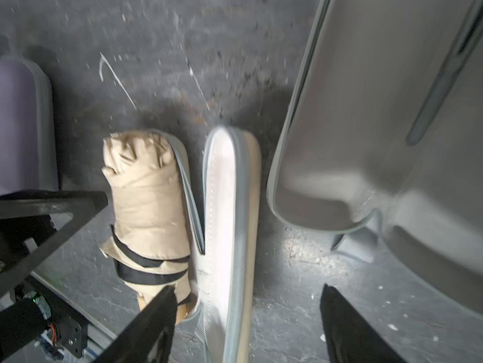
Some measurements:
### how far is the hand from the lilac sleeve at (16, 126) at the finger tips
Around 320 mm, I'd say.

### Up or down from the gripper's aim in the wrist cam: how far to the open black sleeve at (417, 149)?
About 39 mm up.

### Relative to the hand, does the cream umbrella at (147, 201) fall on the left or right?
Easy: left.

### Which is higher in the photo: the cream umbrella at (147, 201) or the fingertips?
In the photo, the cream umbrella at (147, 201) appears higher than the fingertips.

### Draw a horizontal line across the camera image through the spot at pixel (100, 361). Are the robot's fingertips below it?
No.

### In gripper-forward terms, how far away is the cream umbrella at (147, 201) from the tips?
The cream umbrella at (147, 201) is 84 mm ahead.

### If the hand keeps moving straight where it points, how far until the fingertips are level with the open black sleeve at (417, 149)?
The open black sleeve at (417, 149) is 73 mm ahead.

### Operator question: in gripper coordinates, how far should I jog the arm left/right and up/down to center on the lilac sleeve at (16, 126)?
The in-plane displacement from the gripper axis to the lilac sleeve at (16, 126) amounts to 269 mm left and 28 mm up.

